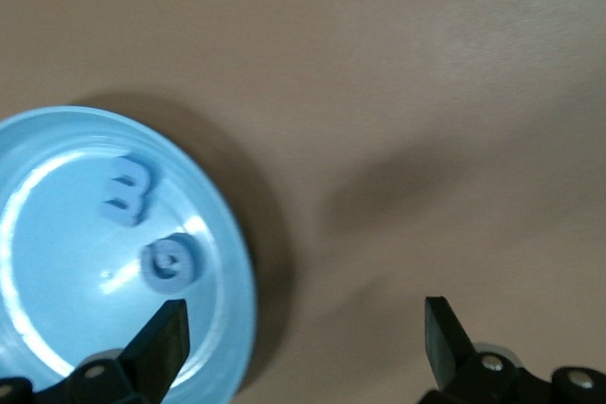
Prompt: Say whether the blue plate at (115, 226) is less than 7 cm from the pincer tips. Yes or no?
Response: No.

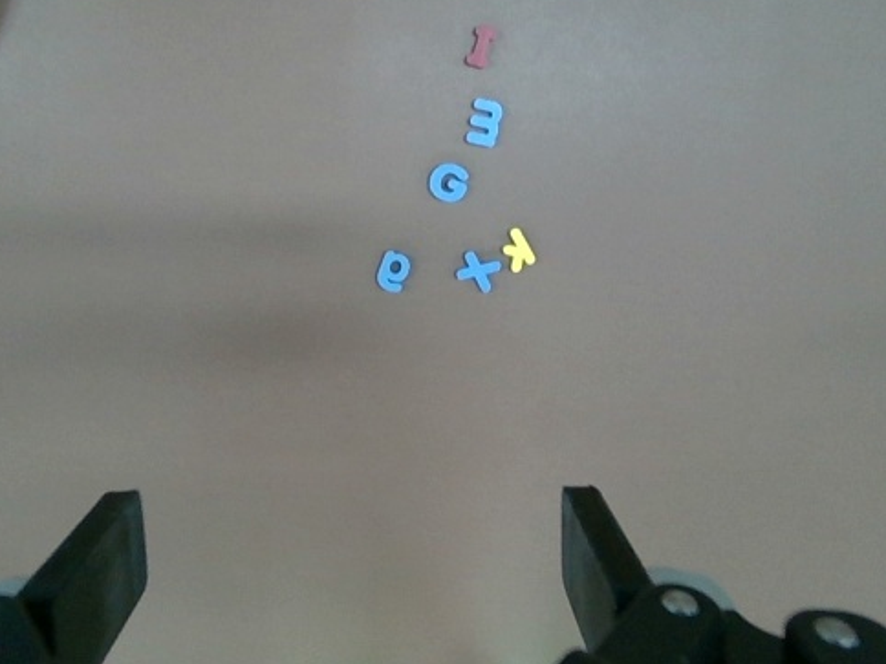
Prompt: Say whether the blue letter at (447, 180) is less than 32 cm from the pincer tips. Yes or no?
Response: No.

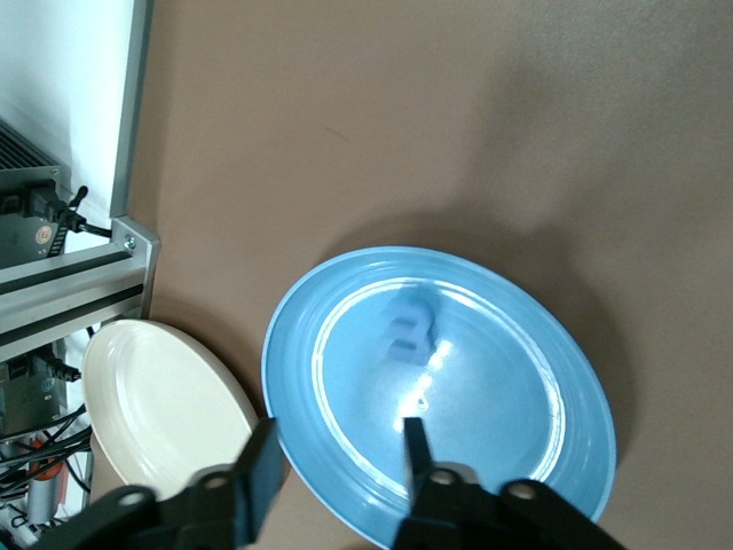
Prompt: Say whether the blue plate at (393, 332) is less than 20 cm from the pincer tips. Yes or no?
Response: Yes.

